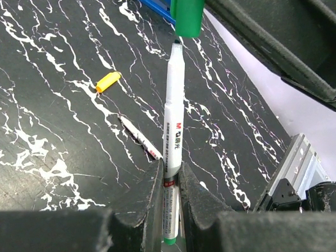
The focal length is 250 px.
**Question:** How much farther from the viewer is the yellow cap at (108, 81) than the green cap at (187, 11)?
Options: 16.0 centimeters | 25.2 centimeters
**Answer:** 25.2 centimeters

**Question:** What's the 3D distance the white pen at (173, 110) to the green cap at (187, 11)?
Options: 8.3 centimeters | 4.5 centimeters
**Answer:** 4.5 centimeters

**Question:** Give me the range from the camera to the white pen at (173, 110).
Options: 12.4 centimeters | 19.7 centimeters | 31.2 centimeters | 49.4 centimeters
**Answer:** 12.4 centimeters

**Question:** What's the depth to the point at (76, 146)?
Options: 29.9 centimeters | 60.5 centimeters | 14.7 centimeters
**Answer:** 29.9 centimeters

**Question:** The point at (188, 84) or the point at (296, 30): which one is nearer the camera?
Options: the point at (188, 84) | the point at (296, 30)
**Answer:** the point at (296, 30)

